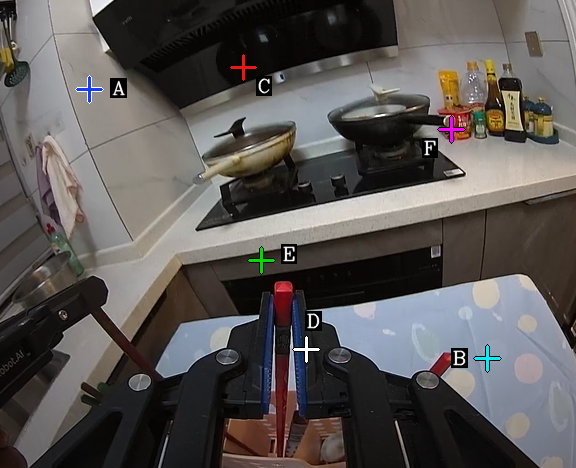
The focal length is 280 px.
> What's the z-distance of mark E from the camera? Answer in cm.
69.5 cm
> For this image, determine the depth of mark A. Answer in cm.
60.0 cm
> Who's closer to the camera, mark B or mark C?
Mark B
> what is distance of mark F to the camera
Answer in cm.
82.7 cm
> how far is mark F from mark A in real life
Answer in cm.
117.8 cm
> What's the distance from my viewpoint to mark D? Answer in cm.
8.4 cm
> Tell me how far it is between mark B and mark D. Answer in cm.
35.6 cm
